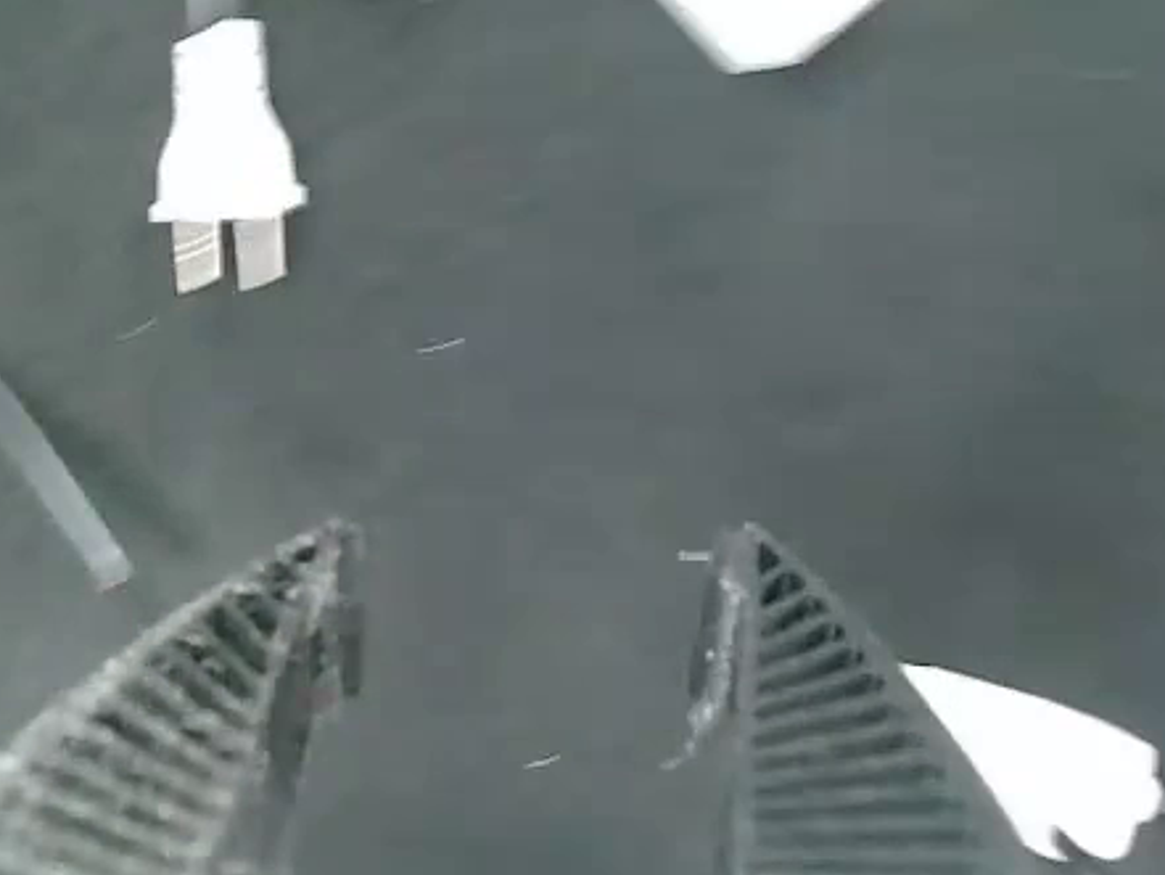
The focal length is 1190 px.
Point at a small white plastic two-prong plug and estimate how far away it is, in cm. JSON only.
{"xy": [228, 159], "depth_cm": 24.3}
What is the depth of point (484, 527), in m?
0.254
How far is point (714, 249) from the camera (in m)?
0.258
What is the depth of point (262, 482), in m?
0.248
